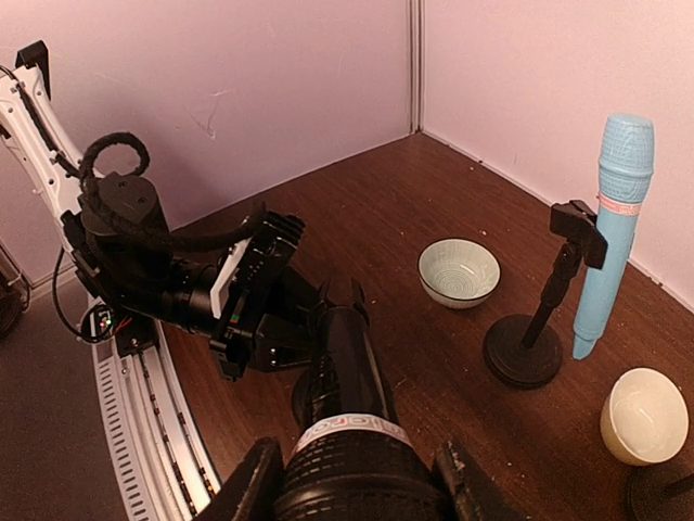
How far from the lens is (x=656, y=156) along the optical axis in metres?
0.438

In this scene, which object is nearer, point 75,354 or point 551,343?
point 551,343

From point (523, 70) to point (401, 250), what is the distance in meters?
0.429

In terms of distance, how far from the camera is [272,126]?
2.392 feet

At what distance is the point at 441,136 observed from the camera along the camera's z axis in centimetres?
87.3

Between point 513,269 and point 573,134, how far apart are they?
28.9 centimetres

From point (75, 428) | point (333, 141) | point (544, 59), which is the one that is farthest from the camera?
point (333, 141)

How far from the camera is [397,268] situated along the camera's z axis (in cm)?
55.9

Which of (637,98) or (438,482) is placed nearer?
(438,482)

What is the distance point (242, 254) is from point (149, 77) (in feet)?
1.761

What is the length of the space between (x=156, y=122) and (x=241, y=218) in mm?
250

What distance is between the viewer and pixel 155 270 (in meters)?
0.243

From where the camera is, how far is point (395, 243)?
23.58 inches

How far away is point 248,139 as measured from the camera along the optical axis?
0.715 meters

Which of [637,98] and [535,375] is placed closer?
[535,375]

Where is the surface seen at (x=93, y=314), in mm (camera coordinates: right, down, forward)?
(-445, 96, 521)

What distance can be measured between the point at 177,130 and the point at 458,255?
55.0cm

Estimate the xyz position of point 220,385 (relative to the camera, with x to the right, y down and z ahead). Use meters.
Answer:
(-0.168, 0.163, 0.431)

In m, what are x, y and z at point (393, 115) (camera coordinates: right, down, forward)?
(0.104, -0.363, 0.890)

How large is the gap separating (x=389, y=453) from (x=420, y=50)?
91.0cm

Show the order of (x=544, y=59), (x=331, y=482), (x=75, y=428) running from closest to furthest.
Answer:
(x=331, y=482), (x=75, y=428), (x=544, y=59)

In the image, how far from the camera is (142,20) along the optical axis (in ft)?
1.510

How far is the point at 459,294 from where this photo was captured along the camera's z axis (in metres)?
0.496
